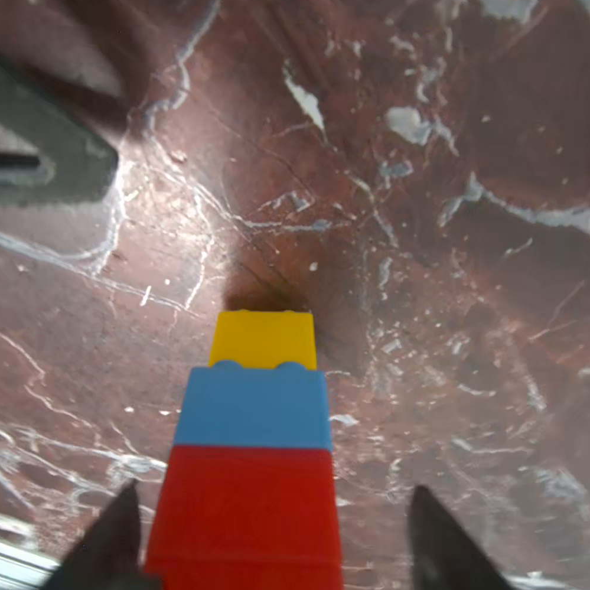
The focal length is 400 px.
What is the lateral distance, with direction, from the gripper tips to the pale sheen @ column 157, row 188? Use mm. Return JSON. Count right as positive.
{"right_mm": -35}
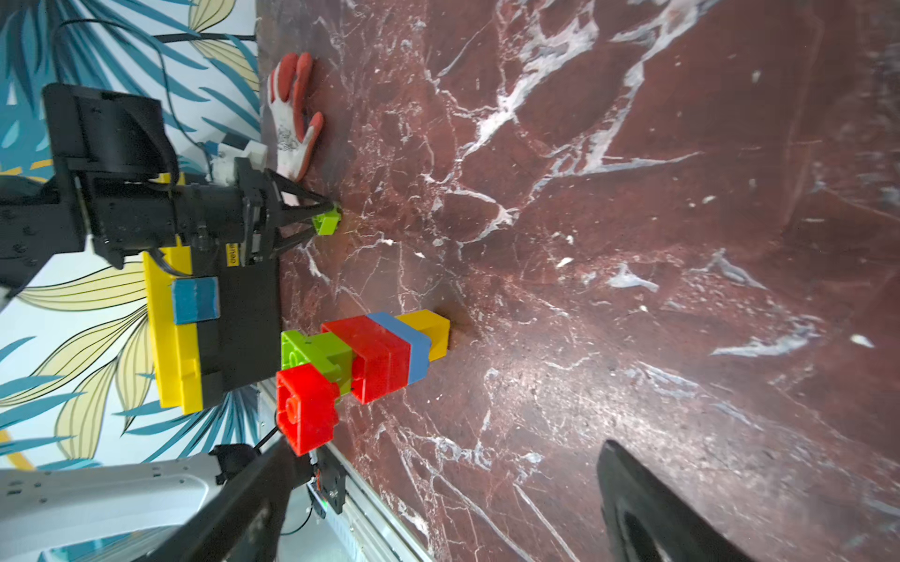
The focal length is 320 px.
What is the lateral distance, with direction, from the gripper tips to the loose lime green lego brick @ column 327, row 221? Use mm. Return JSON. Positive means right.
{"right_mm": -153}
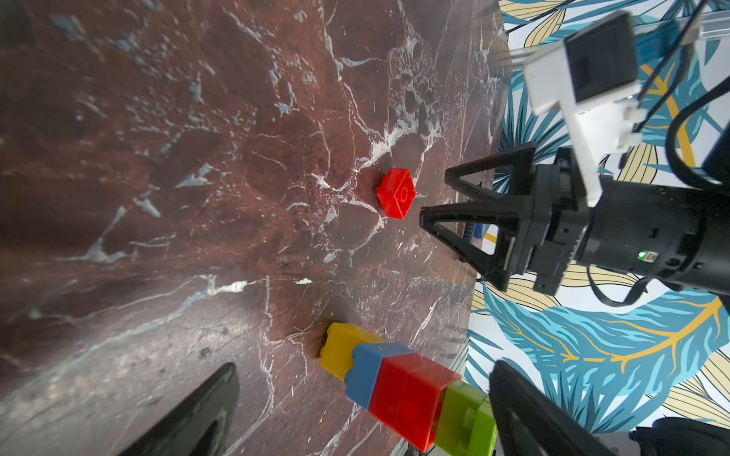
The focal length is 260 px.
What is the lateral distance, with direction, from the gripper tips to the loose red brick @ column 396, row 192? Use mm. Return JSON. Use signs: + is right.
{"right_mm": 29}
